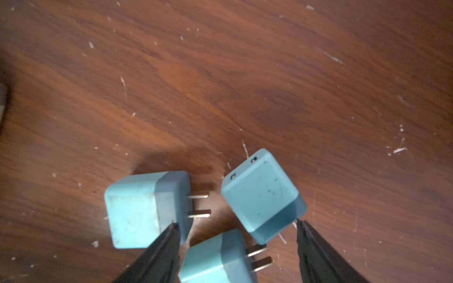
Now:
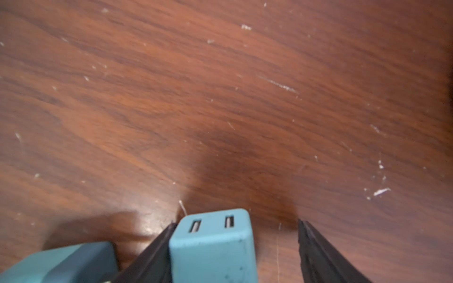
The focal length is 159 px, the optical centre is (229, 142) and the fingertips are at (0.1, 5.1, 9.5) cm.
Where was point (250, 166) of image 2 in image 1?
[301, 120]
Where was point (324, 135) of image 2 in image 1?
[361, 100]
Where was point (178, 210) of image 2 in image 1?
[241, 151]
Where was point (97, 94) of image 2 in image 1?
[188, 51]
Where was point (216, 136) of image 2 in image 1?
[278, 94]
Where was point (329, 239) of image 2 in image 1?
[355, 185]
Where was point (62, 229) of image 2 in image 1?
[149, 160]
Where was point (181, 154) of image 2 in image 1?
[249, 106]
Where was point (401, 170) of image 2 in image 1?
[416, 134]
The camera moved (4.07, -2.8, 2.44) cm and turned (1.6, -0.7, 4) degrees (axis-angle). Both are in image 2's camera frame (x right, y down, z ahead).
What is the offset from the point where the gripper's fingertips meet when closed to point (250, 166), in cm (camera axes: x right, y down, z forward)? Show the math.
Same point in image 1: (301, 120)
Lens distortion: small
With the camera's turn undone = (301, 120) rotated by (-1.6, 0.7, -4) degrees = (302, 119)
Disparity in x = 302 - 250 = 52 px
Pixels from centre = 302 - 229 = 73 px
Depth = (focal length * move right - pixels from centre * move ahead) / disparity = (159 * 4.07 - 73 * 2.44) / 52 = (647.13 - 178.12) / 52 = 469.01 / 52 = 9.0 cm
Right of the camera = (x - centre x) * depth / focal length = (250 - 229) * 9.0 / 159 = 1.2 cm
Down from the camera = (y - centre y) * depth / focal length = (166 - 142) * 9.0 / 159 = 1.4 cm
From the fingertips = (right, down, depth) - fingertips = (1.2, 1.4, 9.0) - (0.1, 5.1, 9.5) = (1.1, -3.7, -0.5) cm
Is that point where the fingertips would close? no
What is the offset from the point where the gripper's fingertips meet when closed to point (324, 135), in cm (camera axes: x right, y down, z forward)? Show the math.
Same point in image 1: (361, 100)
Lens distortion: small, but non-square pixels can throw off triangulation
Estimated depth ~ 8.9 cm
Right of the camera = (x - centre x) * depth / focal length = (324 - 229) * 8.9 / 159 = 5.3 cm
Down from the camera = (y - centre y) * depth / focal length = (135 - 142) * 8.9 / 159 = -0.4 cm
From the fingertips = (right, down, depth) - fingertips = (5.3, -0.4, 8.9) - (0.1, 5.1, 9.5) = (5.2, -5.5, -0.6) cm
Is that point where the fingertips would close? no
